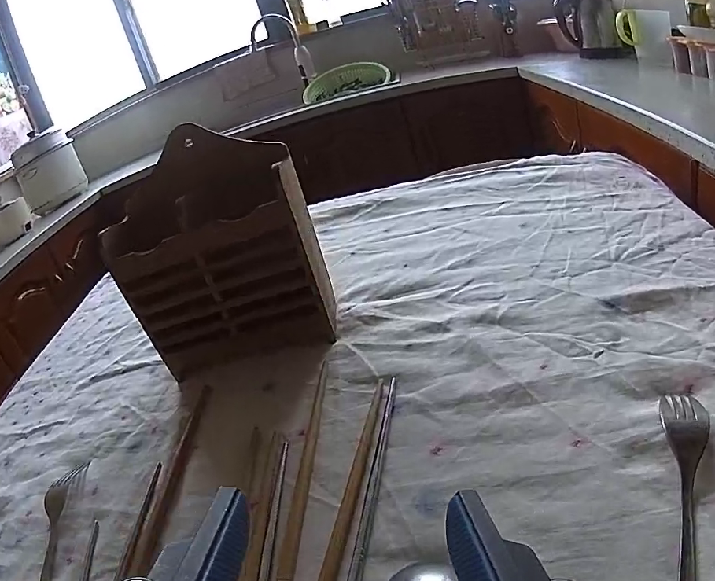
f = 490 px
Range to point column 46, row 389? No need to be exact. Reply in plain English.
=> Its depth is about 44 centimetres.
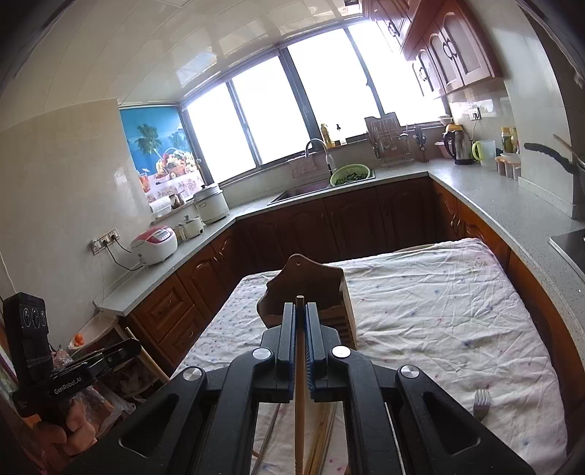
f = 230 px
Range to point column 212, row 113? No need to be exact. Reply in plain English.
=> Its depth is about 207 centimetres.
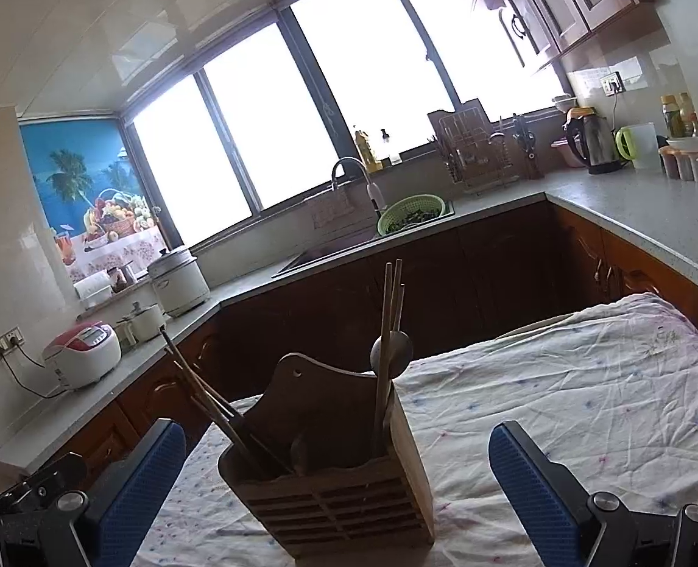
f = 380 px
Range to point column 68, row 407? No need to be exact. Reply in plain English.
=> Its depth is about 98 centimetres.
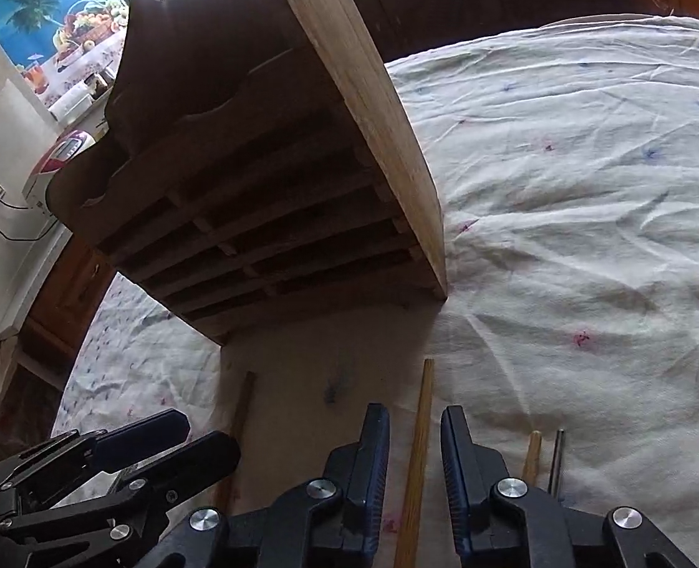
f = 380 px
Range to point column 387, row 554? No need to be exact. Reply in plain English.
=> Its depth is about 11 centimetres.
